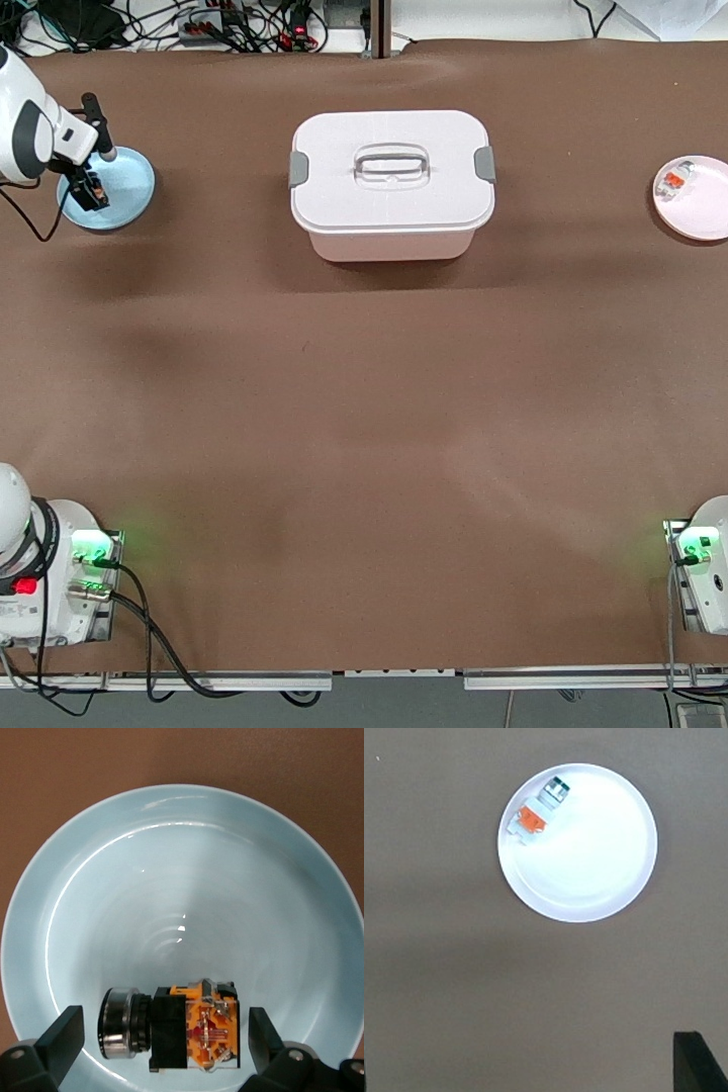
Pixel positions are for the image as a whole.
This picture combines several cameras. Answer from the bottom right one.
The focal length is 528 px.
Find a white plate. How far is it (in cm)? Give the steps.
Pixel: (590, 869)
Edges: (578, 763), (578, 923)
Apparent size = 923 − 763 = 160 px
True size ≈ 18.6 cm
Distance = focal length × true size / apparent size = 528 × 18.6 / 160 = 61.4 cm
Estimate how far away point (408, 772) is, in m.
0.626
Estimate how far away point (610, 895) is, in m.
0.625
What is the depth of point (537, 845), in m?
0.625
